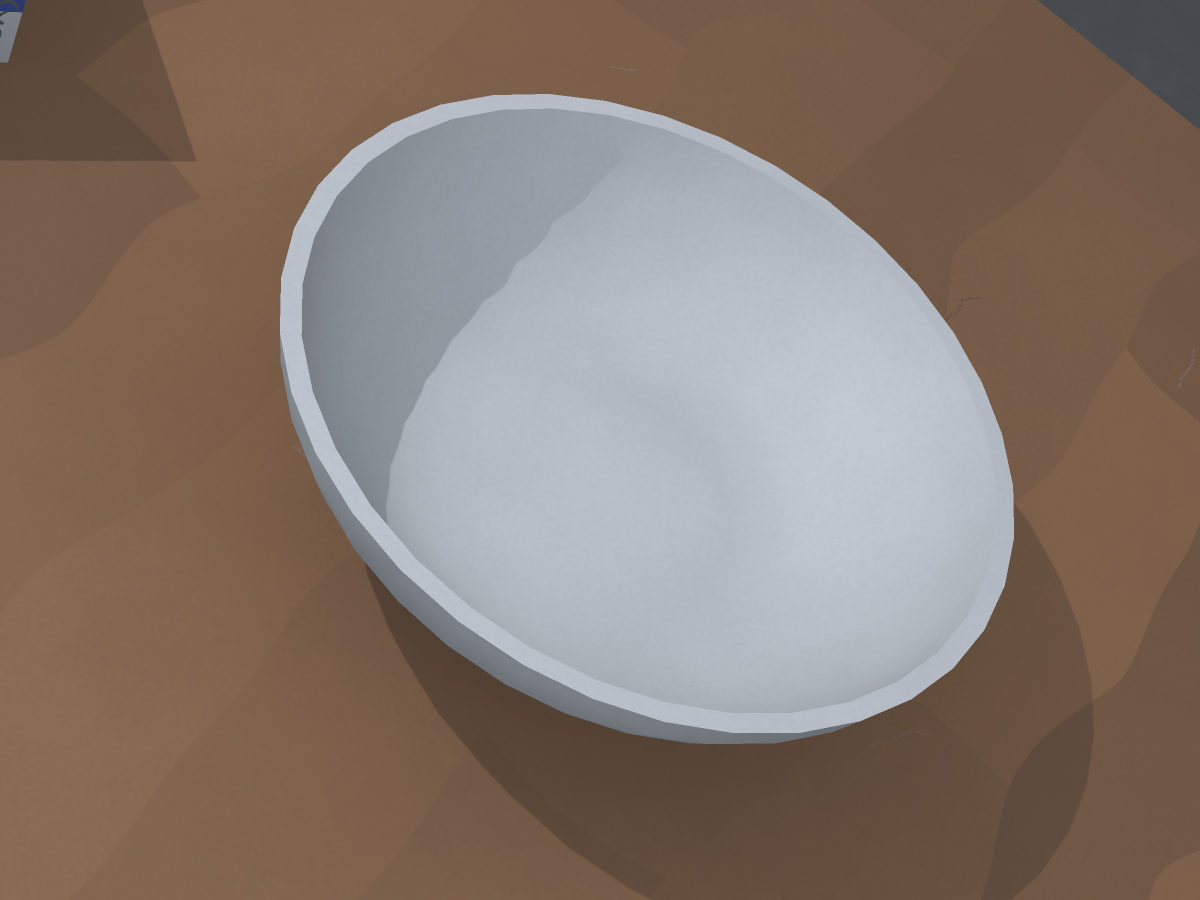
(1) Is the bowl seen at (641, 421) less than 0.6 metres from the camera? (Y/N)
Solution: Y.
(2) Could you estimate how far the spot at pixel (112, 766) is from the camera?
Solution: 0.306 metres.
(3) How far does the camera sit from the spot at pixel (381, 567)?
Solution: 0.309 metres.
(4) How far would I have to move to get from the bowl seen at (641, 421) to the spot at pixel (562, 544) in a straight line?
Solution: 0.030 metres.
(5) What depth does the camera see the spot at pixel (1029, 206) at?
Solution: 0.450 metres.
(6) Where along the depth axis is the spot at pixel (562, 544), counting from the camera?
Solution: 0.351 metres.
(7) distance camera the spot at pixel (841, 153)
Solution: 0.438 metres.
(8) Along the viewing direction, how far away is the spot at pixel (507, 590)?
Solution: 0.342 metres.
